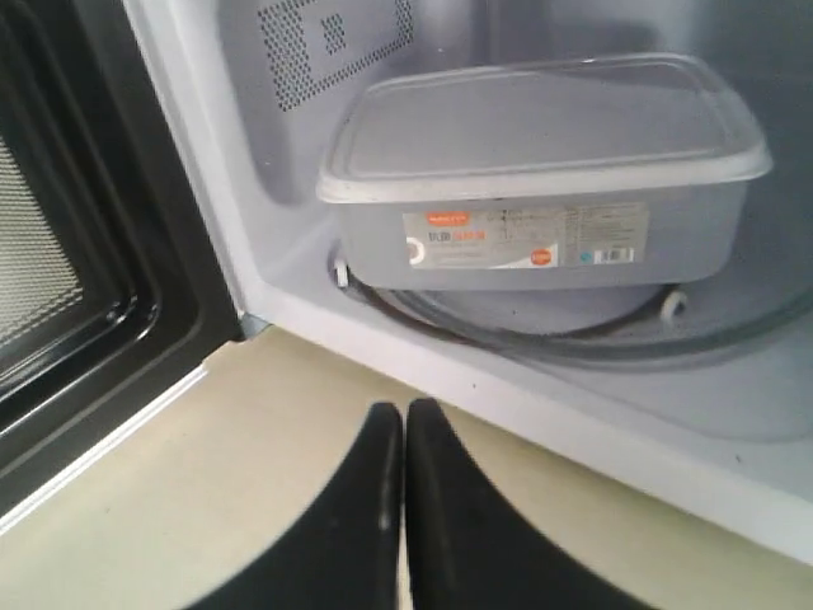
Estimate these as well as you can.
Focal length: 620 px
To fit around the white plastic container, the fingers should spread 7.2 in.
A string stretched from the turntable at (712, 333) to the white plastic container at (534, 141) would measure 4.4 in.
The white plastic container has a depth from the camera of 10.8 in.
